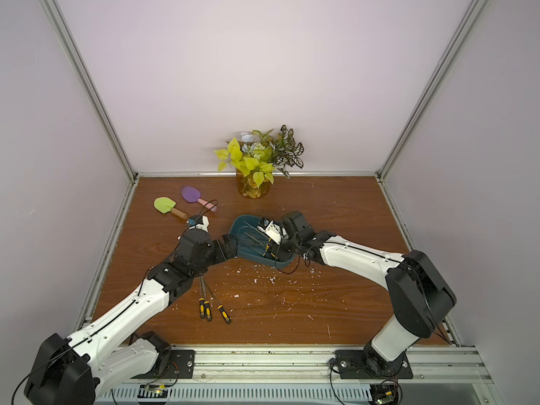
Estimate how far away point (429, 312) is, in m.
0.46
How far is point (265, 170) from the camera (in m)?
0.97
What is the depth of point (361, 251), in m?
0.56
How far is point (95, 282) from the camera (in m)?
0.97
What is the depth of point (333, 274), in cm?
93.0
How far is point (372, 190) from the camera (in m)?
1.21
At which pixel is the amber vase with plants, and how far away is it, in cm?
(257, 155), 103.8 cm
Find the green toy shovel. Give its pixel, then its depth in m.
(165, 205), 1.126 m
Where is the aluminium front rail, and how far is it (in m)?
(202, 364), 0.767 m
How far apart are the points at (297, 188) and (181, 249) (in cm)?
73.3
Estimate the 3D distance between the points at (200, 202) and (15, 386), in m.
0.79
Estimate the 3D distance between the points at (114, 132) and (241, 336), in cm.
90.4
